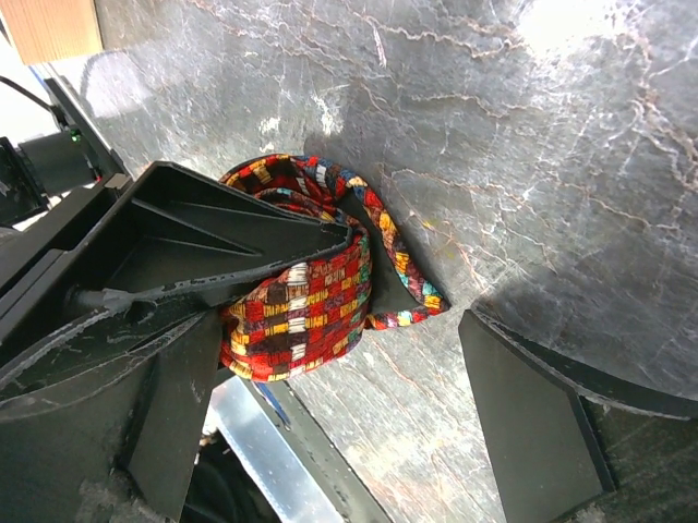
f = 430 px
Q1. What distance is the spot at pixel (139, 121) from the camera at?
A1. 329 mm.

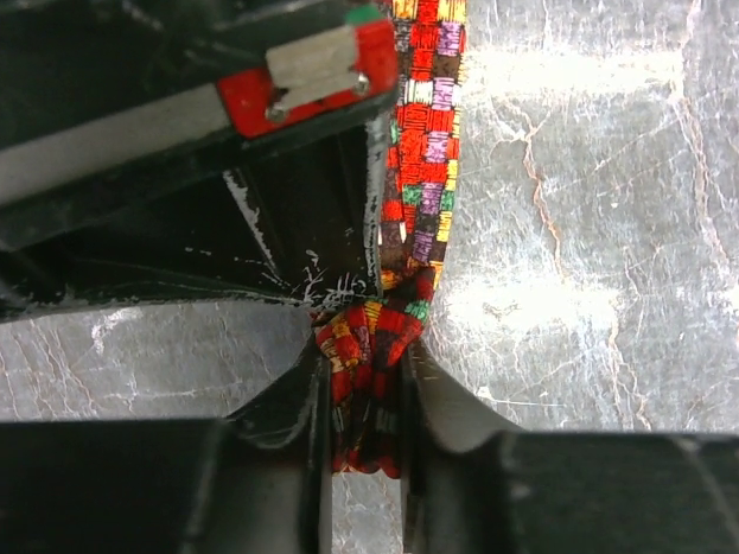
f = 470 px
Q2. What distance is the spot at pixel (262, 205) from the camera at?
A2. 81 mm.

